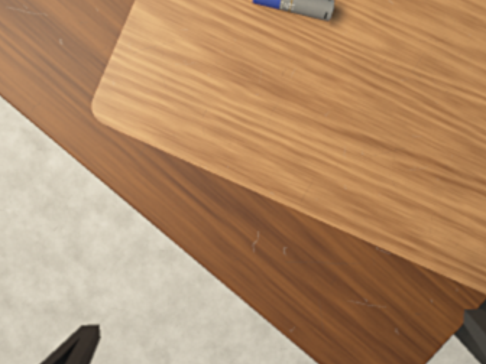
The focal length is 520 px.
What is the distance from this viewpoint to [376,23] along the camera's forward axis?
16.66 inches

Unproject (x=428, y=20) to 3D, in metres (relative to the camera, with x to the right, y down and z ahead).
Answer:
(0.157, -0.136, 0.422)

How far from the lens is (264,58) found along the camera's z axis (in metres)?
0.429

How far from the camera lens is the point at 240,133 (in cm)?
43.8

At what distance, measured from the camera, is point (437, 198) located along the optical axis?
442 millimetres

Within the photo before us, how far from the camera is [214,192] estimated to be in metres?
0.445

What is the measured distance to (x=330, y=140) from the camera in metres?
0.437

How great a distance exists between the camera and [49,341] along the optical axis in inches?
51.80

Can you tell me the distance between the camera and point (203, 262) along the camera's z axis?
454 millimetres

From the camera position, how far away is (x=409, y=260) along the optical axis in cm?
45.0
